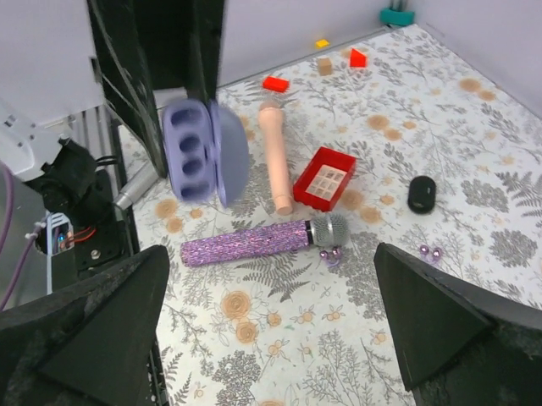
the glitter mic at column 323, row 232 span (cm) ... 24
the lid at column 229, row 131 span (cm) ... 5
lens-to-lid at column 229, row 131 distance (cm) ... 20
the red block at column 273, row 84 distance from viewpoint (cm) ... 75
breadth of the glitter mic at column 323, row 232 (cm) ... 4
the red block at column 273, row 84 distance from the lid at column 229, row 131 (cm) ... 59
